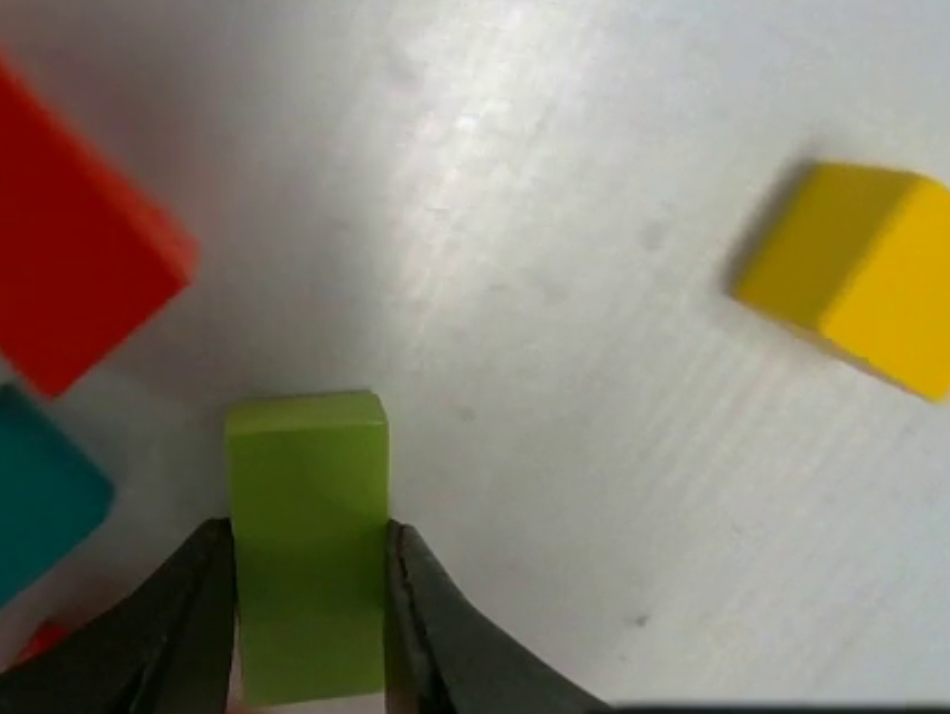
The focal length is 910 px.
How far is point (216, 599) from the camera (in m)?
0.124
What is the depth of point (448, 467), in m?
0.153
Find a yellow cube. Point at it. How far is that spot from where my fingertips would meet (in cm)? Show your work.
Where the fingertips would meet: at (312, 546), depth ≈ 14.9 cm
Yellow cube: at (883, 263), depth ≈ 12.1 cm
Ahead = object depth − fingertip depth = 12.1 − 14.9 = -2.8 cm
Right of the fingertips ≈ 7.8 cm
Down from the fingertips ≈ -4.1 cm
Total distance = √(ahead² + right² + down²) = √((-2.8)² + 7.8² + (-4.1)²) = 9.2 cm
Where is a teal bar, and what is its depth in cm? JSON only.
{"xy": [3, 499], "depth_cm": 13.6}
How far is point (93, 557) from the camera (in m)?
0.153
